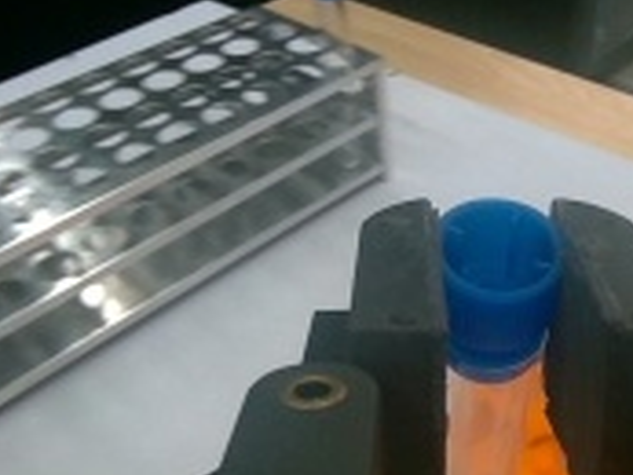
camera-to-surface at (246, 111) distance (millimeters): 370
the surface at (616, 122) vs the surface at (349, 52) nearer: surface at (349, 52)
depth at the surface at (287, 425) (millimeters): 67
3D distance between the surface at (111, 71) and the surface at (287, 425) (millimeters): 374
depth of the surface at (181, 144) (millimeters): 354
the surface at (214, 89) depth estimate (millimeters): 389
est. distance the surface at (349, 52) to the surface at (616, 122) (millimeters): 207
